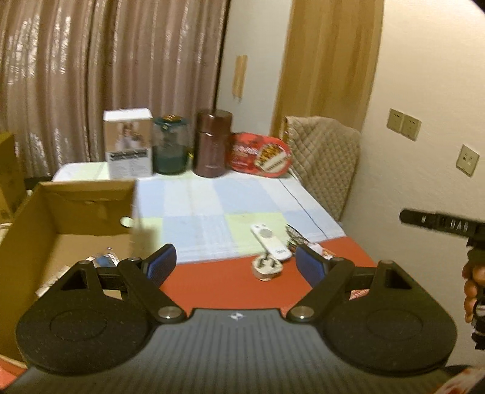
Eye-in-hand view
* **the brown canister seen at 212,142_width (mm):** 109
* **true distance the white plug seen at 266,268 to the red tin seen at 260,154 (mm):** 420
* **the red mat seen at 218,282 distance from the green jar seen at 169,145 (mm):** 416
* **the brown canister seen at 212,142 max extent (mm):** 205
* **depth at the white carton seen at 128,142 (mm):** 558
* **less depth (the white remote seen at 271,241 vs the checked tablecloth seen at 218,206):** white remote
